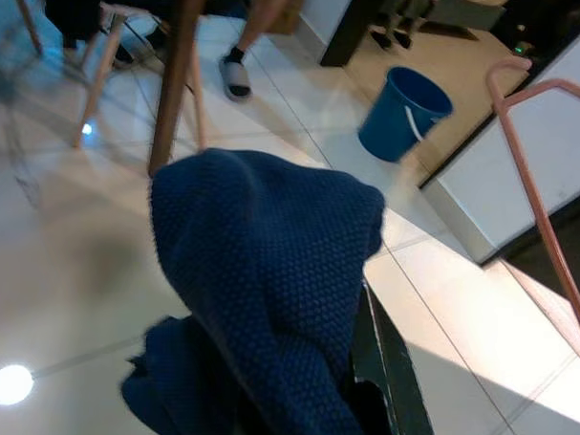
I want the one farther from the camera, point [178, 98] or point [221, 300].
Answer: Point [178, 98]
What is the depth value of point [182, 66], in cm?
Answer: Approximately 87.9 cm
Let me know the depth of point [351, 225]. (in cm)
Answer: Approximately 7.7 cm
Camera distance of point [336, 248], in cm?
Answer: Approximately 7.3 cm
